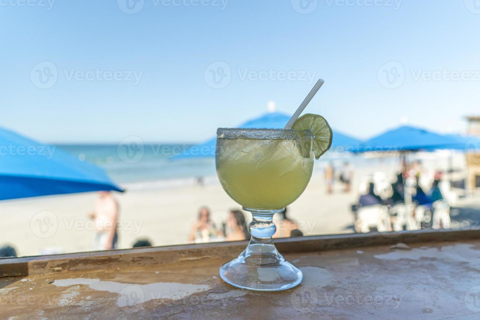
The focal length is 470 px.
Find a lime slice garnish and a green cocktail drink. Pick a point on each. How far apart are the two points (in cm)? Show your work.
Lime slice garnish: at (316, 131), depth: about 54.3 cm
Green cocktail drink: at (267, 192), depth: about 52.0 cm
Offset in the image plane: about 8.9 cm
Depth offset = 54.3 - 52.0 = 2.3 cm
Straight-line distance = sqrt(offset in the image plane^2 + depth offset^2) = sqrt(8.9^2 + 2.3^2) = 9.2 cm
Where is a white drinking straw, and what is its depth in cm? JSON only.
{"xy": [304, 104], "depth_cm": 52.1}
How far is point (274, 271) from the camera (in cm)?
51.6
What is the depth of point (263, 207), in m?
0.524
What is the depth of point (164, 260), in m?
0.542
